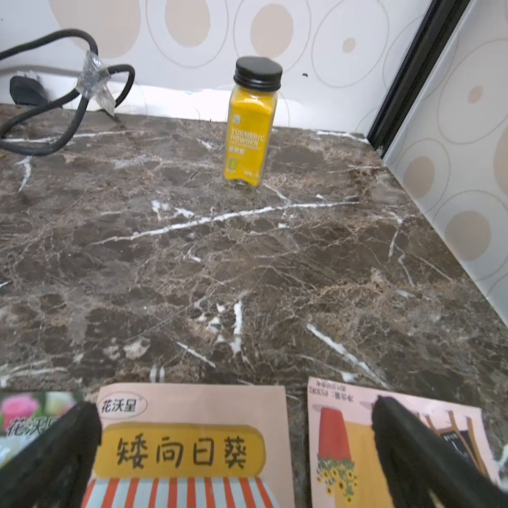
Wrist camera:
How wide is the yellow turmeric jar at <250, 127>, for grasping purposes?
About 41 mm.
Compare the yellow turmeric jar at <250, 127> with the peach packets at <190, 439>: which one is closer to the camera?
The peach packets.
